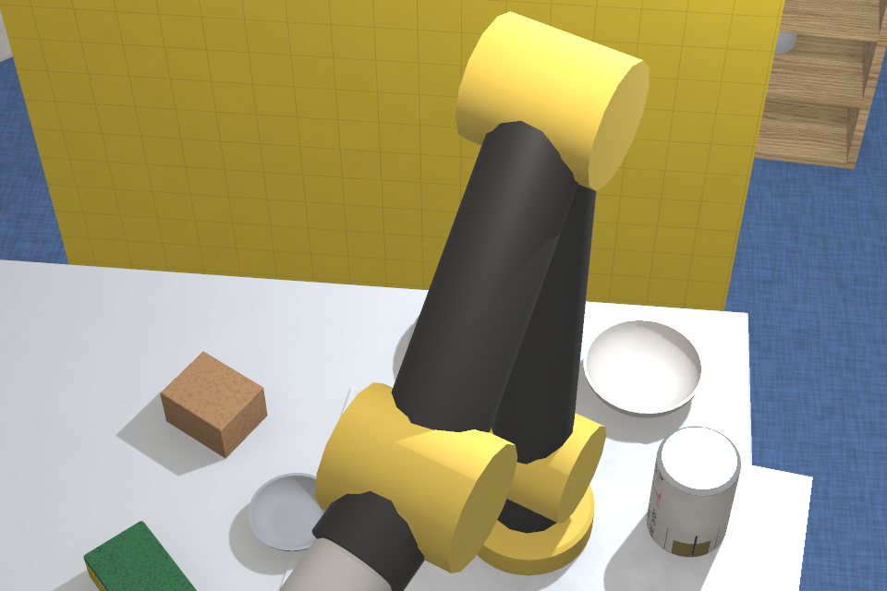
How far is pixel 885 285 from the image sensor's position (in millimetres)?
2788

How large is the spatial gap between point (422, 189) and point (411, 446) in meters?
0.90

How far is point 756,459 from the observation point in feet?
8.41

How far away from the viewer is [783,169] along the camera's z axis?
9.730 feet

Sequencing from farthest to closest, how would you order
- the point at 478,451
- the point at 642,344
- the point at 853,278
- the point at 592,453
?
the point at 853,278, the point at 642,344, the point at 592,453, the point at 478,451

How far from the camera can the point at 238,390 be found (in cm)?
158.6

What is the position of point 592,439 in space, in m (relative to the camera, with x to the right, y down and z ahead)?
(0.128, 0.123, 1.423)

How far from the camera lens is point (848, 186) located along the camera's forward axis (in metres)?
2.94

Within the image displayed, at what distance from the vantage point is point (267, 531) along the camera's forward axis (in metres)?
1.53

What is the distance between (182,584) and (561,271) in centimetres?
48.4

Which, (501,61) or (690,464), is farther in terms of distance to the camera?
(690,464)

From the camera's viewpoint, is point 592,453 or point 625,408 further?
point 625,408

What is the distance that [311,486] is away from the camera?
1554 mm

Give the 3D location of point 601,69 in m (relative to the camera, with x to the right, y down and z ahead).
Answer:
(0.104, -0.149, 1.090)

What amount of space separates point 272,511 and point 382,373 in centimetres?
19.4

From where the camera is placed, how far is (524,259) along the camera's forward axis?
42.95 inches

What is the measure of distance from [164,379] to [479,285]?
652 mm
